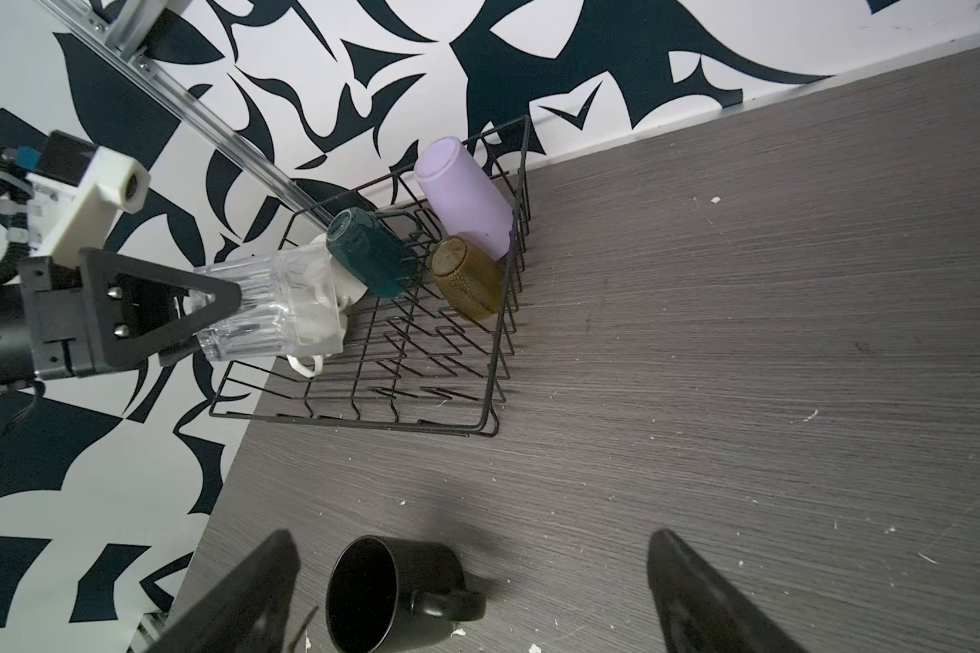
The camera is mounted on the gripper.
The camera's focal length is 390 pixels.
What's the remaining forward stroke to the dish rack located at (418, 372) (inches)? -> Still 13.7 inches.
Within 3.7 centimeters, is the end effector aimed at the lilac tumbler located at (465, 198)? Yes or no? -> yes
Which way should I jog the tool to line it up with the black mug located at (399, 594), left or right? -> Left, no doubt.
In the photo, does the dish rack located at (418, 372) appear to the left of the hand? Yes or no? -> yes
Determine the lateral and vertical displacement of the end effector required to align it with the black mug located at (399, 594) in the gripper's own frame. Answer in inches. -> Move the gripper 2.6 inches left and 8.7 inches down.
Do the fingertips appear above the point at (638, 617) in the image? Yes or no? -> Yes.
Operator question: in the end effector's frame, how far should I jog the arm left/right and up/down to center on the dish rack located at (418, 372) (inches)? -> Aligning the claw with the dish rack located at (418, 372) in the gripper's own frame takes 3.2 inches left and 7.1 inches down.
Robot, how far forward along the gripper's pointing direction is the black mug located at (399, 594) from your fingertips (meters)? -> 0.122 meters along the approach axis.
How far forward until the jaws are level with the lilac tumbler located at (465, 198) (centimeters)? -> Estimated 37.5 centimeters.
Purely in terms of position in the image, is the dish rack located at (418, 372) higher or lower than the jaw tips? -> In the image, the dish rack located at (418, 372) appears higher than the jaw tips.
